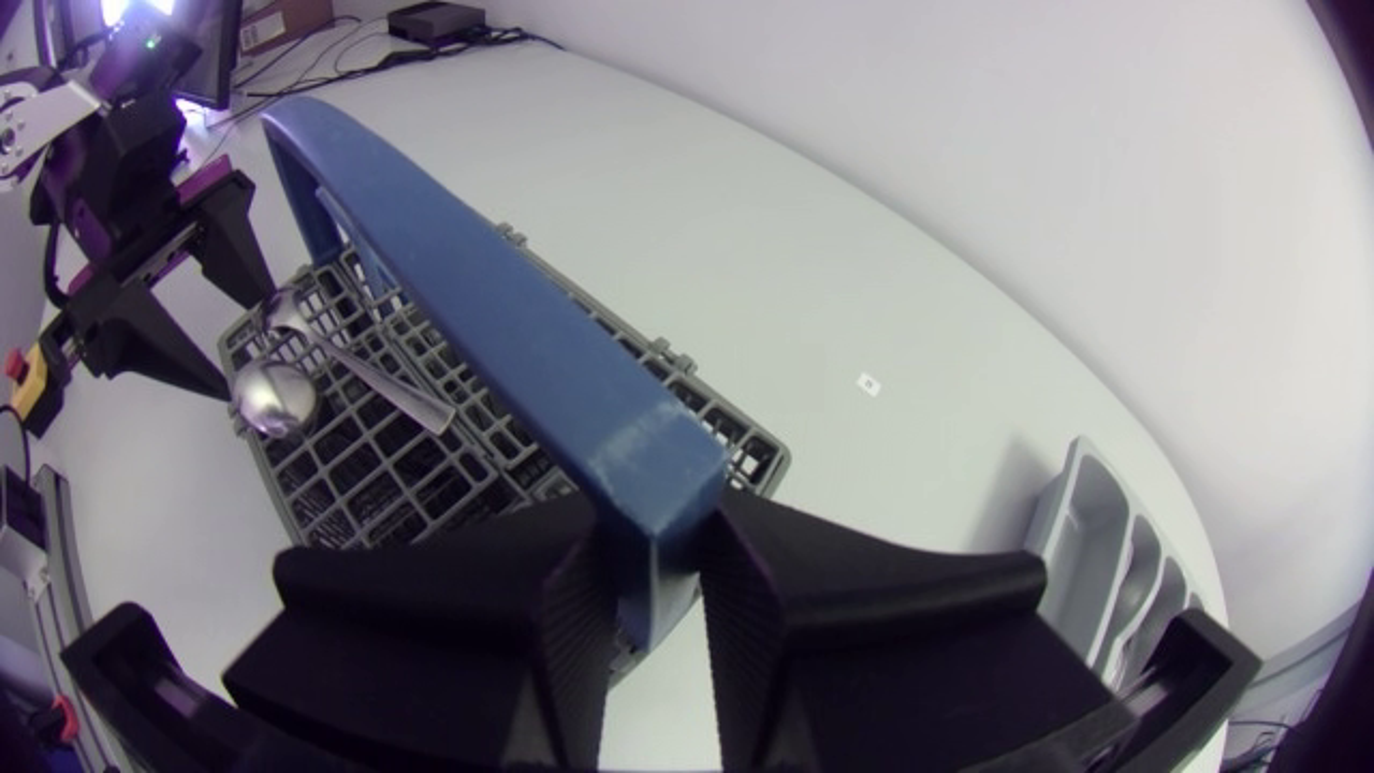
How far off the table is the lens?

26.8 cm.

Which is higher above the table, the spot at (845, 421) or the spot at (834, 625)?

The spot at (834, 625).

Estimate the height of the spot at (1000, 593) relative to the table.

22.9 cm.

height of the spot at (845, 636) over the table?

22.5 cm.

